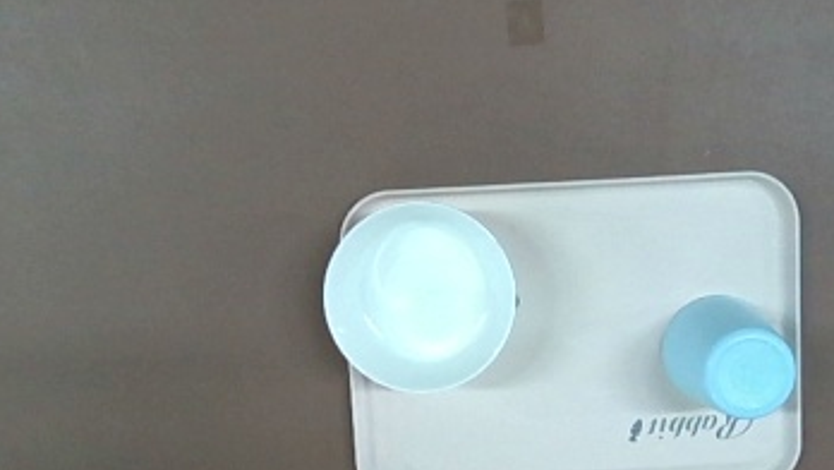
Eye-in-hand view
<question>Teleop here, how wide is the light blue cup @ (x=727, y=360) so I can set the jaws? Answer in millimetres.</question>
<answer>64</answer>
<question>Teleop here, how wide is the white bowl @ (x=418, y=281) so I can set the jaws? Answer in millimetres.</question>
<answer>118</answer>
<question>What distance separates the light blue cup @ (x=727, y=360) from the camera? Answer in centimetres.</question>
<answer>54.4</answer>
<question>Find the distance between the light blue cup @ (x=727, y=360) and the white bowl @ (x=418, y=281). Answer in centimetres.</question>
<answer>20.1</answer>
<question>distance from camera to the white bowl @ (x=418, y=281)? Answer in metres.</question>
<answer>0.609</answer>
